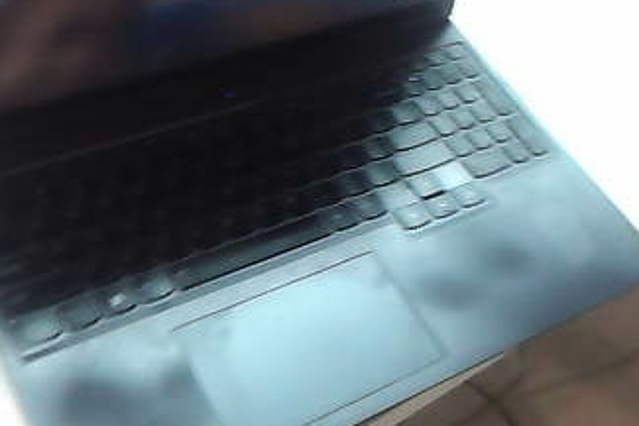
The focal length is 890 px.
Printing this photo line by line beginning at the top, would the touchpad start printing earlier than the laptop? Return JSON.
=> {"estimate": "no"}
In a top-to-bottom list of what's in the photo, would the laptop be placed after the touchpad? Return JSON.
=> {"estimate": "no"}
